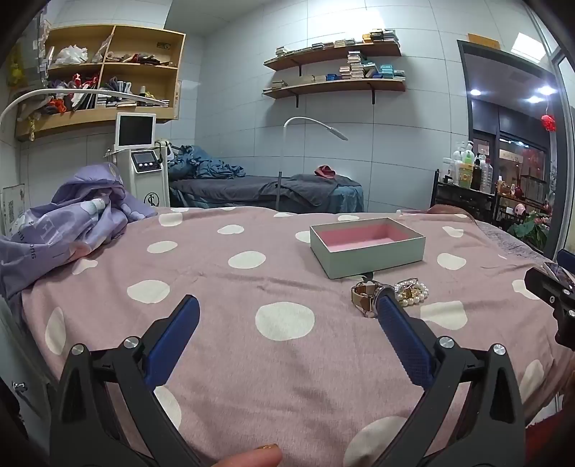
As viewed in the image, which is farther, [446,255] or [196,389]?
[446,255]

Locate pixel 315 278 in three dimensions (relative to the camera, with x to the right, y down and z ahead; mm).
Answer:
(45, 74, 345)

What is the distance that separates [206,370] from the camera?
6.62 inches

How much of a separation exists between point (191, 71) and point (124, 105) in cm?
177.1

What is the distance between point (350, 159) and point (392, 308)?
1684 millimetres

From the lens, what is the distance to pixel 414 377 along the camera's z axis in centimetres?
6.2

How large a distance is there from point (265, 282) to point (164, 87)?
209.5cm

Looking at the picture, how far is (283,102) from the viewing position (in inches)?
71.12

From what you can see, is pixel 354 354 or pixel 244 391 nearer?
pixel 244 391

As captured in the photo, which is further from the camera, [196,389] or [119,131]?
[119,131]

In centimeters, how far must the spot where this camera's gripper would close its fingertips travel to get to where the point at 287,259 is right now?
28.0

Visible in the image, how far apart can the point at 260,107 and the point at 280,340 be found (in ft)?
7.362

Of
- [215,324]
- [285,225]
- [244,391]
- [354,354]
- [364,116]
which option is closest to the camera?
[244,391]

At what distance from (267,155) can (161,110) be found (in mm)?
1099

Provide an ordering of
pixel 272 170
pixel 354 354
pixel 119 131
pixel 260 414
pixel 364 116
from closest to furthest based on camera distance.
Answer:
pixel 260 414 → pixel 354 354 → pixel 119 131 → pixel 364 116 → pixel 272 170

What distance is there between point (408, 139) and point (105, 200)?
66.61 inches

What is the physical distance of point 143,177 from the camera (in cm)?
122.9

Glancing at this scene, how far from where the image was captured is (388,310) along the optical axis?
0.097m

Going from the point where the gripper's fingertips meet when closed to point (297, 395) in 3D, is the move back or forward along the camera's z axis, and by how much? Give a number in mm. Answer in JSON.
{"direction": "forward", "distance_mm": 19}

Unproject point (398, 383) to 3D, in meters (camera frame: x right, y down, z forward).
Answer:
(0.100, 0.136, 0.145)

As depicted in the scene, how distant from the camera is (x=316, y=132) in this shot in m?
1.706

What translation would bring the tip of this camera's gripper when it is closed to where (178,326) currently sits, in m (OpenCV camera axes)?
(-0.048, 0.007, -0.048)

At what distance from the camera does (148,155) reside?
4.231 feet

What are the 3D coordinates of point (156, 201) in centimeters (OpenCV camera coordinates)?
(-93.2, -21.6, 137.8)

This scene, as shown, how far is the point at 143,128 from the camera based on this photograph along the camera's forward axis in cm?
128.1

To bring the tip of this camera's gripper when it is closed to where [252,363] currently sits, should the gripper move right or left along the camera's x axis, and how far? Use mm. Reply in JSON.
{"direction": "left", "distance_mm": 33}

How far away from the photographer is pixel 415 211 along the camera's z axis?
70.4cm
